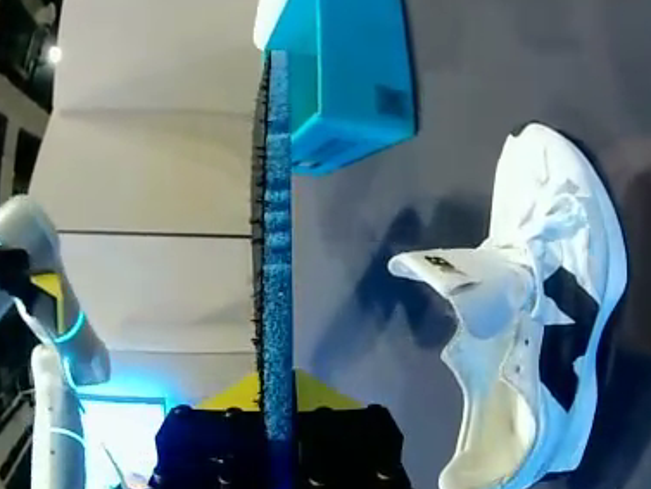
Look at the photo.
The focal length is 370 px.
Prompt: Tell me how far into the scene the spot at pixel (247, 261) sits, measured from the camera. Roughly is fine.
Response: 69 inches

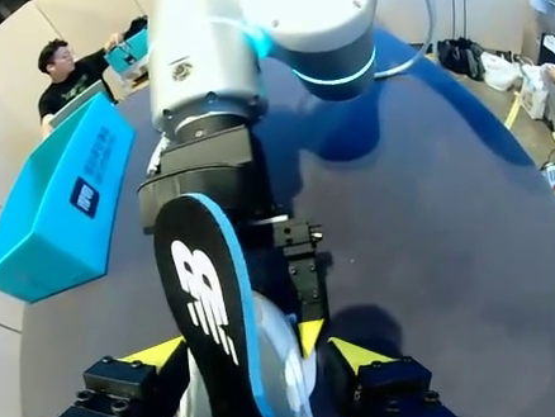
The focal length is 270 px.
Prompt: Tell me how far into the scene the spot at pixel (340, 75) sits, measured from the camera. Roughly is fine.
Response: 9 inches

